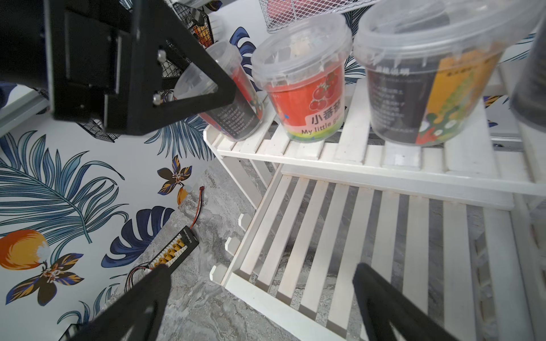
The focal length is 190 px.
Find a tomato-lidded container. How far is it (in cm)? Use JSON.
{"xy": [298, 60], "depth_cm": 11.7}
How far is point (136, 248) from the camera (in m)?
0.582
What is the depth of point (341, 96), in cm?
14.3
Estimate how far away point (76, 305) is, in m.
0.485
